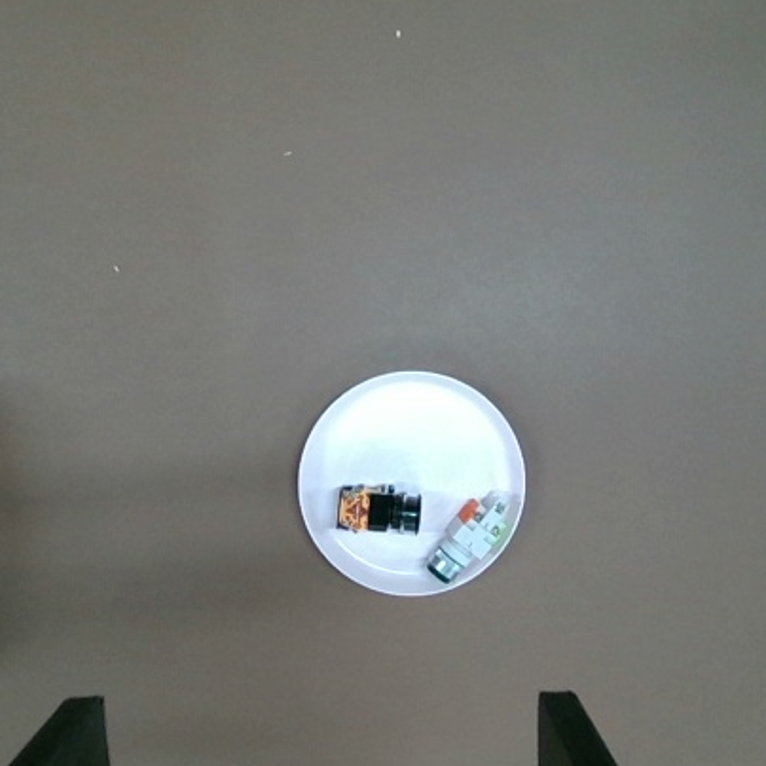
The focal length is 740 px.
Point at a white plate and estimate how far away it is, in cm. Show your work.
Position in the image: (423, 433)
Opposite edges: (298, 483), (524, 483)
Span in pixels = 524 − 298 = 226 px
Physical span ≈ 18.4 cm
Distance from the camera = focal length × physical span / span in pixels = 740 × 18.4 / 226 = 60.2 cm
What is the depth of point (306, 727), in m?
0.631
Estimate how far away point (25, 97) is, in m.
0.583
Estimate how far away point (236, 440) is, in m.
0.609
